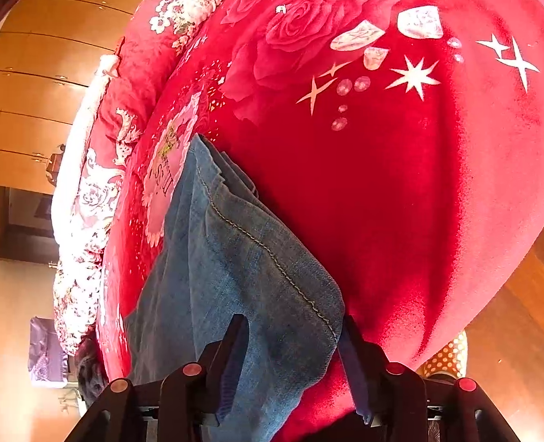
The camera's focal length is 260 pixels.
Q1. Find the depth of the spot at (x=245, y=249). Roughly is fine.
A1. ~14 cm

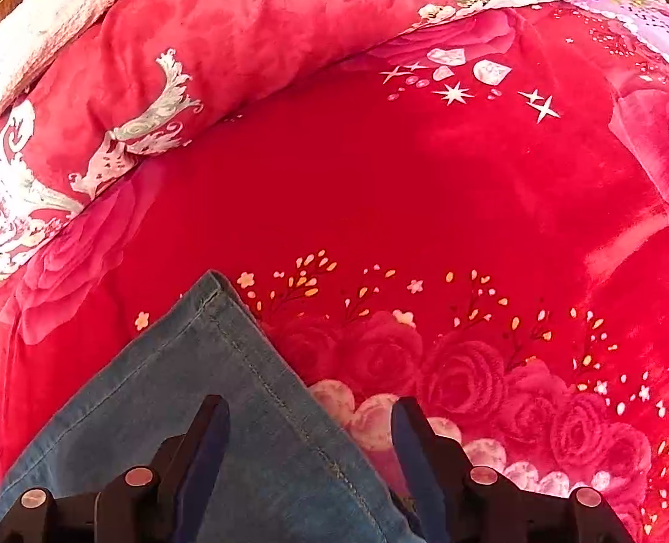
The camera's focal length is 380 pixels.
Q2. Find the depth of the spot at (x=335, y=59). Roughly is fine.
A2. ~31 cm

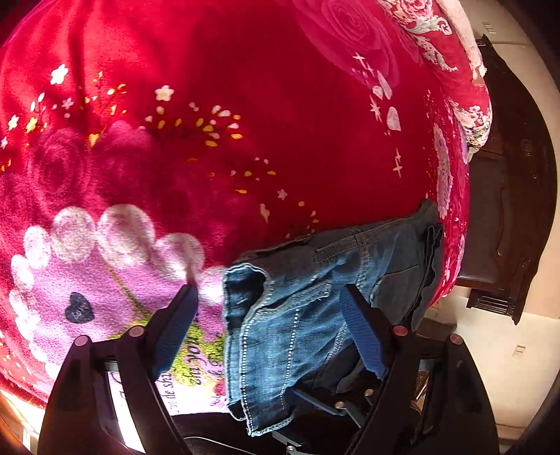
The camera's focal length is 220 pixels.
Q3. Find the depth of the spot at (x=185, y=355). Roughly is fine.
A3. ~11 cm

